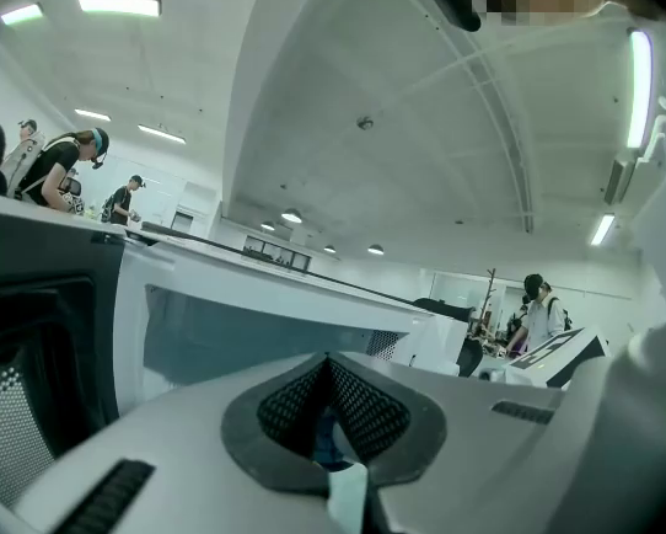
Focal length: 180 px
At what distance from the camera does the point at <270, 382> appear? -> Its depth is about 2.7 in.
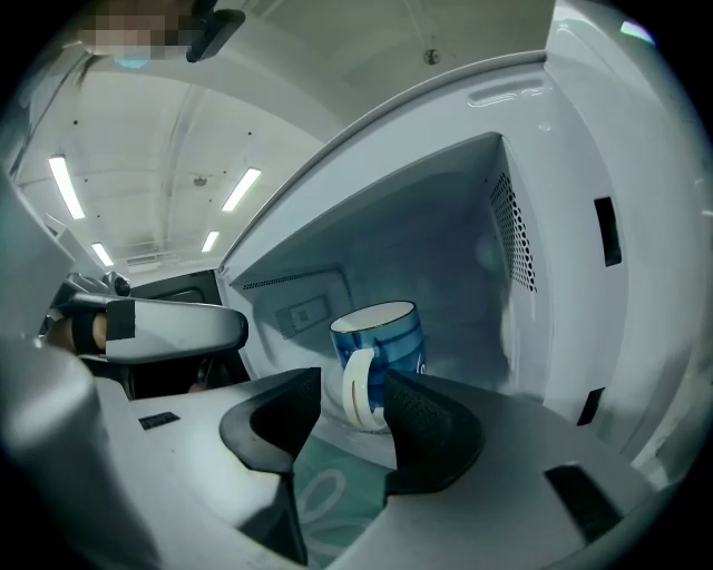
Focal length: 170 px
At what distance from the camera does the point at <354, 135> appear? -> Its depth is about 2.5 in.
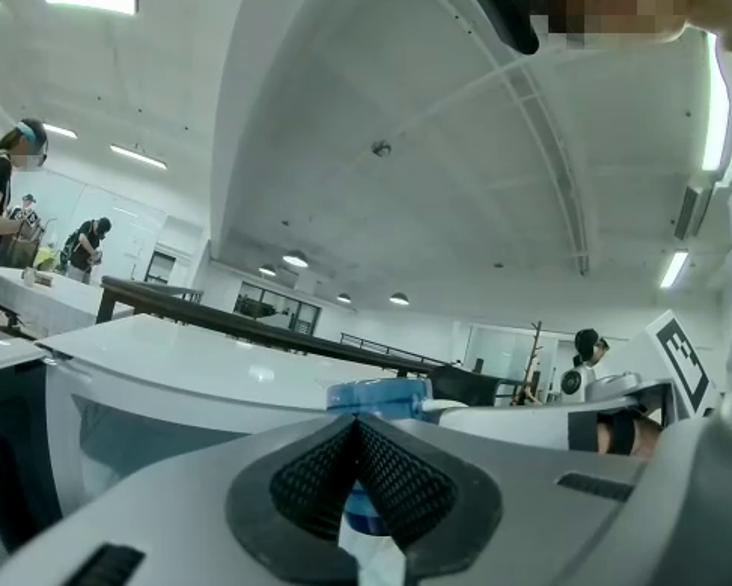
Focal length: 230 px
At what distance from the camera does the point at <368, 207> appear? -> Its depth is about 132.2 in.
